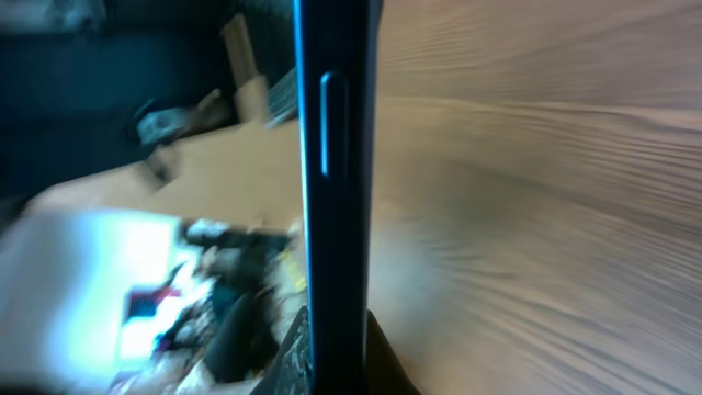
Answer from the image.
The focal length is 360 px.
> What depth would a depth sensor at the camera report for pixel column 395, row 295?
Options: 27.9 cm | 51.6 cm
51.6 cm
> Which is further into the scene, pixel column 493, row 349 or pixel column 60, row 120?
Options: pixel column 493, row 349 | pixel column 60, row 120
pixel column 493, row 349
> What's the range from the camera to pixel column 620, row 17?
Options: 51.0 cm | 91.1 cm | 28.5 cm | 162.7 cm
28.5 cm
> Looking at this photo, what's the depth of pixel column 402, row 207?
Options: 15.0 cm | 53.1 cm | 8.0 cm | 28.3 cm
53.1 cm
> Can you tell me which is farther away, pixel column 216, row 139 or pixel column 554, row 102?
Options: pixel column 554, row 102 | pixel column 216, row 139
pixel column 216, row 139
